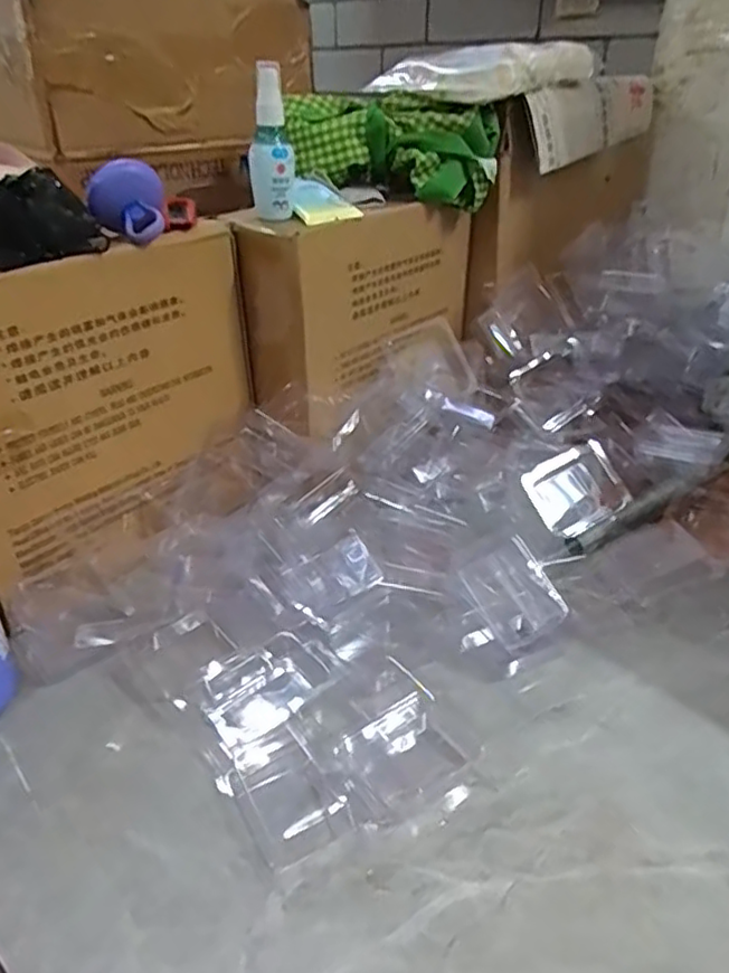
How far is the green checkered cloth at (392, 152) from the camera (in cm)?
70.5
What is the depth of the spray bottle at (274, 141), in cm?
60.5
